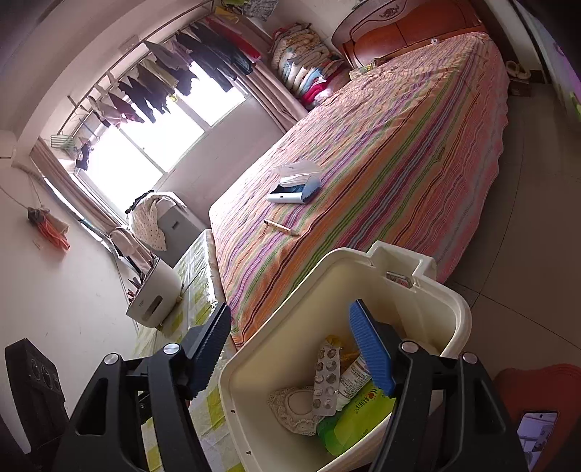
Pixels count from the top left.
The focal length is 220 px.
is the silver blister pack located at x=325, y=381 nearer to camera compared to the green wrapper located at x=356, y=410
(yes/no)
No.
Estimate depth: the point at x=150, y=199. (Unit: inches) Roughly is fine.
Roughly 74 inches.
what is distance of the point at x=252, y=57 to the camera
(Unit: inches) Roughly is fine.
Roughly 69 inches.
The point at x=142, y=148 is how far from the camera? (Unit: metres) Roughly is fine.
Roughly 2.12 metres.
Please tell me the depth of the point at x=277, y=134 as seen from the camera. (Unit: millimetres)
Roughly 2682 millimetres.
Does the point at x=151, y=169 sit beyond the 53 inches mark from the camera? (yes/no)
Yes.
